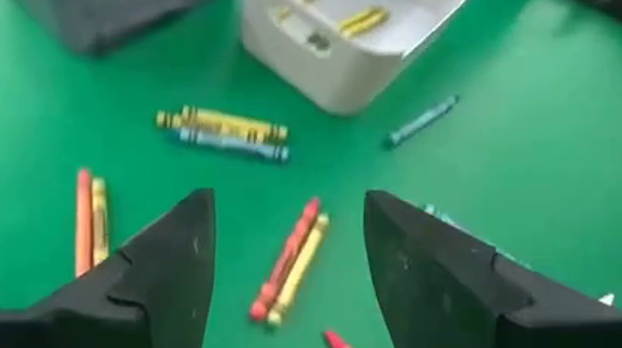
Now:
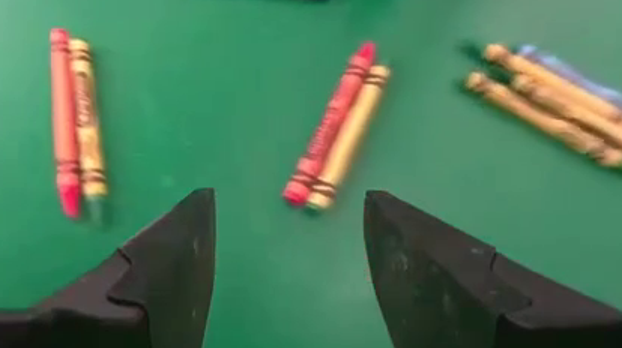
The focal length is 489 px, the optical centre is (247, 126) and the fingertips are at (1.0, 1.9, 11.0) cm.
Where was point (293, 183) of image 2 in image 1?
[257, 303]
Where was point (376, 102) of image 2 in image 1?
[319, 244]
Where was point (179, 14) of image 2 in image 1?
[176, 167]
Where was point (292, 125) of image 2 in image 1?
[257, 257]
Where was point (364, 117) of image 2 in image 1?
[311, 255]
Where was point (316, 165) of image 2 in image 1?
[275, 289]
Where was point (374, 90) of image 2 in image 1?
[318, 235]
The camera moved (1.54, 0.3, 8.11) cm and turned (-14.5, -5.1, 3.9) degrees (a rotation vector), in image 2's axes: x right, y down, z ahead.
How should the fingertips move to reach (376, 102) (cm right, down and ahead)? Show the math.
In image 1: (319, 244)
Lens distortion: small, but there's too little parallax to triangulate reliably
Estimated depth ≈ 23.6 cm
Right of the camera = (x − centre x) × depth ÷ focal length = (376 − 247) × 23.6 ÷ 489 = 6.2 cm
Down from the camera = (y − centre y) × depth ÷ focal length = (102 − 126) × 23.6 ÷ 489 = -1.2 cm
From the fingertips = (right, down, depth) − fingertips = (6.2, -1.2, 23.6) − (1.0, 1.9, 11.0) = (5.2, -3.1, 12.6) cm
Between the fingers? no
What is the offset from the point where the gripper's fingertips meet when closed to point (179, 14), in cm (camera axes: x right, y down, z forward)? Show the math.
In image 1: (176, 167)
Lens distortion: small
With the camera's turn undone = (176, 167) rotated by (14.5, 5.1, -3.9) degrees = (218, 46)
Disparity in x = 218 − 179 = 39 px
Pixels from centre = 218 − 247 = -29 px
Depth = (focal length × move right − pixels from centre × move ahead) ÷ disparity = (489 × 1.54 − (-29) × 8.11) ÷ 39 = (753.06 − (-235.19)) ÷ 39 = 988.25 ÷ 39 = 25.3 cm
Right of the camera = (x − centre x) × depth ÷ focal length = (179 − 247) × 25.3 ÷ 489 = -3.5 cm
Down from the camera = (y − centre y) × depth ÷ focal length = (14 − 126) × 25.3 ÷ 489 = -5.8 cm
From the fingertips = (right, down, depth) − fingertips = (-3.5, -5.8, 25.3) − (1.0, 1.9, 11.0) = (-4.5, -7.7, 14.3) cm
Between the fingers? no
